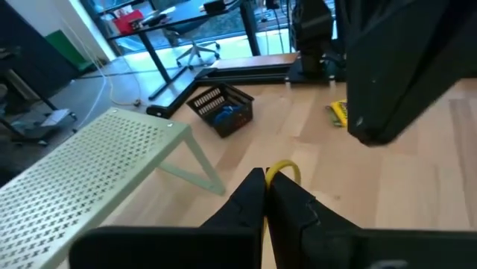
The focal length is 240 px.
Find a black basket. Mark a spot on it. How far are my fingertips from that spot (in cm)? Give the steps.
Where the fingertips would meet: at (263, 179), depth ≈ 11.0 cm
Black basket: at (229, 113), depth ≈ 54.0 cm
Forward = object depth − fingertip depth = 54.0 − 11.0 = 43.0 cm
Right of the fingertips ≈ -3.6 cm
Down from the fingertips ≈ -7.2 cm
Distance = √(forward² + right² + down²) = √(43.0² + (-3.6)² + (-7.2)²) = 43.7 cm
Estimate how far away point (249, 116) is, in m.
0.54
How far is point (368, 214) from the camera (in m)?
0.32
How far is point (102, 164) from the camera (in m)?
0.32
